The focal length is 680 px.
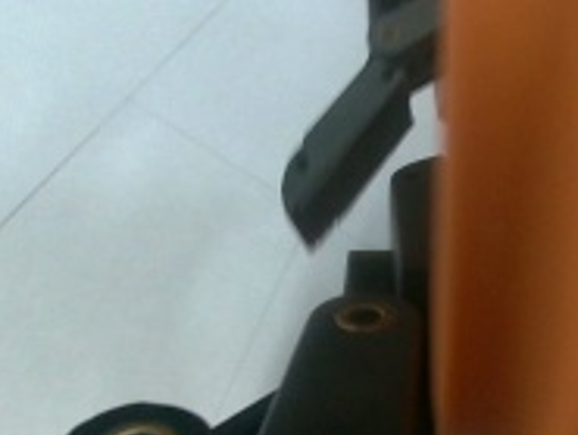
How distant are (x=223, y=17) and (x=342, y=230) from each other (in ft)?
0.457

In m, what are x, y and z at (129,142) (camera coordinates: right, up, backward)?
(-0.062, 0.030, -0.292)

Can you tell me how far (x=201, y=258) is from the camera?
26.9 cm

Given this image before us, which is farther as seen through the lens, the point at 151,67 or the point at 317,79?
the point at 317,79

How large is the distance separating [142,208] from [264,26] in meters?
0.160

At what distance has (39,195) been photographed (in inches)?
10.16

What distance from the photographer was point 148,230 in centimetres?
26.7

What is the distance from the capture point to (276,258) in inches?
11.22

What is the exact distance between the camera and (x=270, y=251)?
0.938 ft

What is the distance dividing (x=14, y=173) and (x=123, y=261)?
0.159 ft

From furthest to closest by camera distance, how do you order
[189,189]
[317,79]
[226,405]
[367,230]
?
[317,79] > [367,230] > [189,189] > [226,405]

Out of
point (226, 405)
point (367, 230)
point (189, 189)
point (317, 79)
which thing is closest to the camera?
point (226, 405)

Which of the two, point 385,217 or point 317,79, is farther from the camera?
point 317,79

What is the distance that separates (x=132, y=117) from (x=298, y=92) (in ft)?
0.320

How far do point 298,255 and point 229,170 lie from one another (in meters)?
0.049

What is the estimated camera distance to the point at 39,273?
238 mm

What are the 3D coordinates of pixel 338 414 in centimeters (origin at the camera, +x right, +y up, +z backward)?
(0.5, -1.9, -6.4)

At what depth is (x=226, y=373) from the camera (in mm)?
241

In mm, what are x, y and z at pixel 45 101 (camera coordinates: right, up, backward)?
(-92, 44, -287)

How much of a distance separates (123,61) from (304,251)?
11.7 centimetres

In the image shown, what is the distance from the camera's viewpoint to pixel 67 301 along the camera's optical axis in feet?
0.772

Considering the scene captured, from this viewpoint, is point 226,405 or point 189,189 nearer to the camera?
point 226,405

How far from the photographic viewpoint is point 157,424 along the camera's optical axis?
70mm
